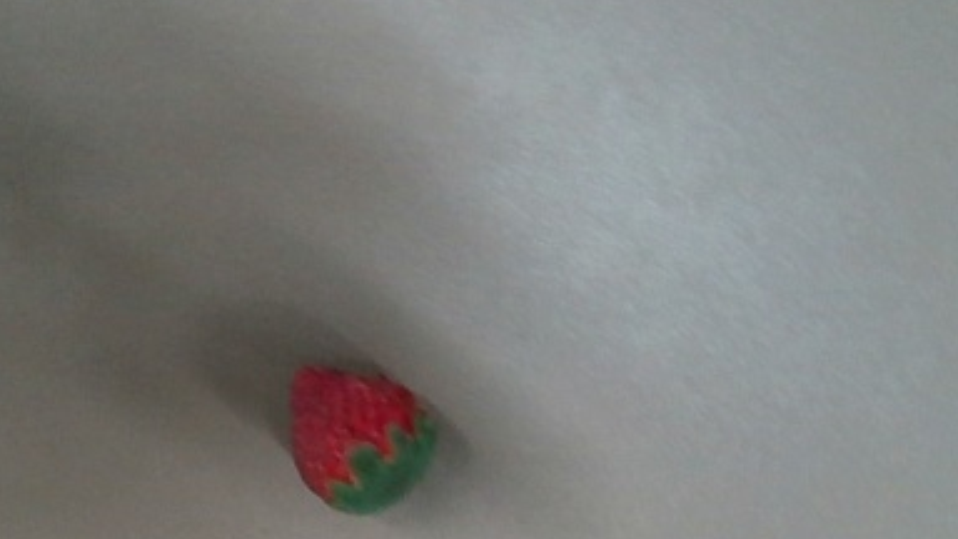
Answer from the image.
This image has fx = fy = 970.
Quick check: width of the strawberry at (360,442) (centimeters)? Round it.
~3 centimeters

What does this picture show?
A small red and green object shaped like a strawberry sits on a plain grey surface.

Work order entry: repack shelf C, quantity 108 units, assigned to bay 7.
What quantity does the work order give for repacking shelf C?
The work order gives a quantity of 108 units.

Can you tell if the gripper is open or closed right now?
No gripper is visible.

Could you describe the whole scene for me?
A plain greyish surface fills the view, with a brighter patch of light toward the upper right and soft shadows on the left. Near the bottom, left of centre, lies a single strawberry-like object with a red body and a green, jagged-edged cap. The image is a bit blurry, and nothing else is on the surface.

